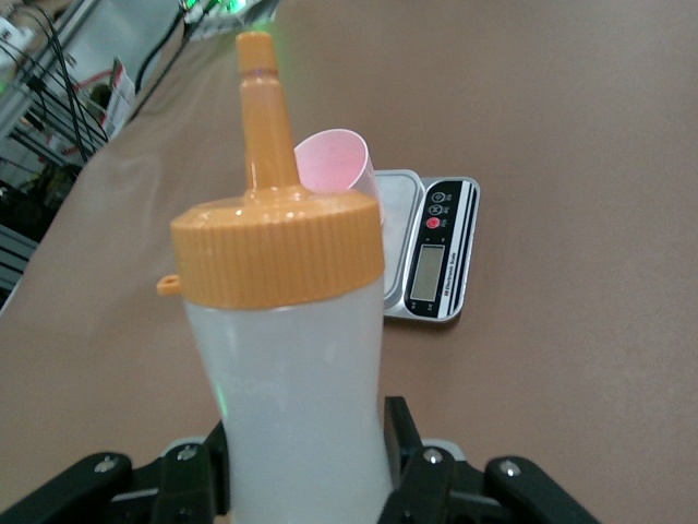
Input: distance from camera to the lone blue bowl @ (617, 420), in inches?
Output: I don't see any lone blue bowl in this image.
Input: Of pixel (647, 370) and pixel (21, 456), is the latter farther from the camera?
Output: yes
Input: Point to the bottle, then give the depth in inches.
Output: (289, 360), 3.5 inches
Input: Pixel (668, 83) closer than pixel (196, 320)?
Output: no
